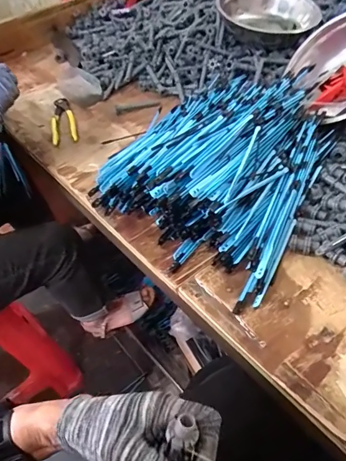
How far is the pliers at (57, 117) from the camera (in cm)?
80.5
